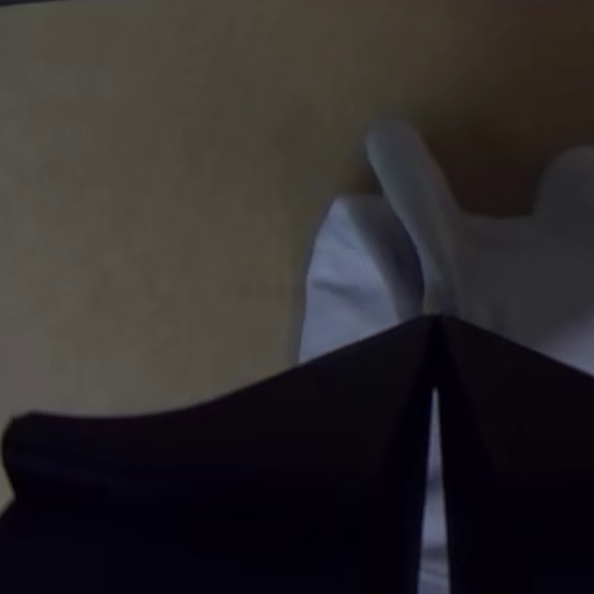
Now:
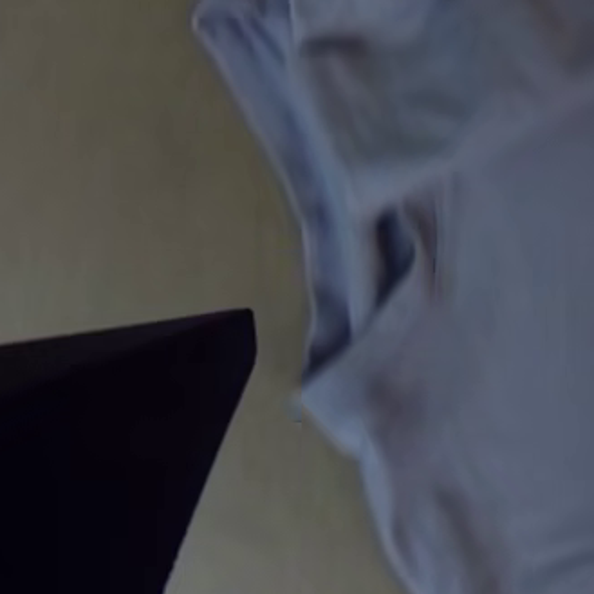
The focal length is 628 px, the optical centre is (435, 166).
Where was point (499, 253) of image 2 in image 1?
out of view
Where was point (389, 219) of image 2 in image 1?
out of view
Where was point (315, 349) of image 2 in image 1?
out of view
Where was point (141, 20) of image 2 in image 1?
hidden
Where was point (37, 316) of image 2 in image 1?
out of view
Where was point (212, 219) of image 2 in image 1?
out of view
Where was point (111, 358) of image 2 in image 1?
on the gripper
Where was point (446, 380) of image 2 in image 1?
out of view
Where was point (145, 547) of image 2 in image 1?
on the gripper
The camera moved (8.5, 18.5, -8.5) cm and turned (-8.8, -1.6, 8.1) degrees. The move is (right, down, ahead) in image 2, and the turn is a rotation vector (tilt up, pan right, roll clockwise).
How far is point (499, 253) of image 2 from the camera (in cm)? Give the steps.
Same point in image 1: out of view, so can't triangulate
Estimated depth: about 27.9 cm
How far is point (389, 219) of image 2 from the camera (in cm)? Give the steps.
Same point in image 1: out of view, so can't triangulate
Estimated depth: about 27.6 cm
